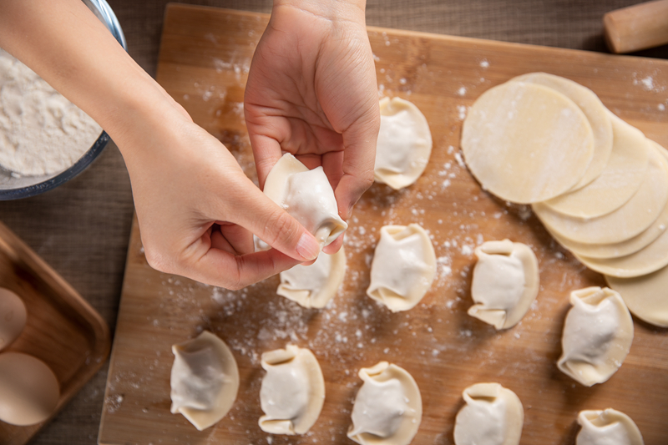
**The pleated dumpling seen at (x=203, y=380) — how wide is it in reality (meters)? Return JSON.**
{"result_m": 0.047}

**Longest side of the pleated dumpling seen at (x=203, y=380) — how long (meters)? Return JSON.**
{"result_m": 0.069}

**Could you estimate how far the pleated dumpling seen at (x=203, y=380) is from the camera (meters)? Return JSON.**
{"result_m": 0.341}

